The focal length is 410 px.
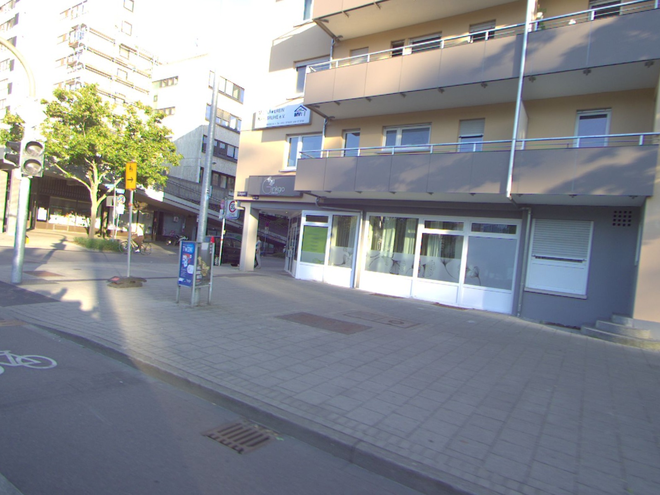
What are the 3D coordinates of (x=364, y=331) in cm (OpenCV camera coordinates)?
(63, 146, 733)

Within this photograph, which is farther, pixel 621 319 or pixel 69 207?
pixel 69 207

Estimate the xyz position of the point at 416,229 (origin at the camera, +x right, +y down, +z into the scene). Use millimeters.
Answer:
(2877, -569, 13513)

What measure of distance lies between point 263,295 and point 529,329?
6.42 meters

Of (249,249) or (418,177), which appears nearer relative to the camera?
(418,177)

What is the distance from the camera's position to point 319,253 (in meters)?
15.1

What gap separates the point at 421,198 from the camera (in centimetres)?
1235

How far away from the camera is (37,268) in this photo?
1229cm

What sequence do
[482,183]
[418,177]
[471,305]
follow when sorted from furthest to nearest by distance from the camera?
[471,305] > [418,177] > [482,183]

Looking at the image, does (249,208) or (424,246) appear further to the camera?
(249,208)

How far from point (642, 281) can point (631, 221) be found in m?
2.17

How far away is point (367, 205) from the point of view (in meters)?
13.9

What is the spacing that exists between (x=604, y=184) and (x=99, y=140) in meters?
25.7

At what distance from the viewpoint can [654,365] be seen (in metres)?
6.71

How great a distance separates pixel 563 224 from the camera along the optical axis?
10.7 m

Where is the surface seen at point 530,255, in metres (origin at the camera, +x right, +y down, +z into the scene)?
(5.49, 0.20, 11.06)

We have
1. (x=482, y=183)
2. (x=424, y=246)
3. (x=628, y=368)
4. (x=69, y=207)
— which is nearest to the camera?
(x=628, y=368)

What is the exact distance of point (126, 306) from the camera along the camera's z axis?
7.79 metres

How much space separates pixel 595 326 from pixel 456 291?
12.4 feet

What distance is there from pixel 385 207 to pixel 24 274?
10466mm

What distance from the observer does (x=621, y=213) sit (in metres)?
10.2

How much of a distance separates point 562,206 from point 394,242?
5.20 metres

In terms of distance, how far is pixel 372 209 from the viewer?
550 inches
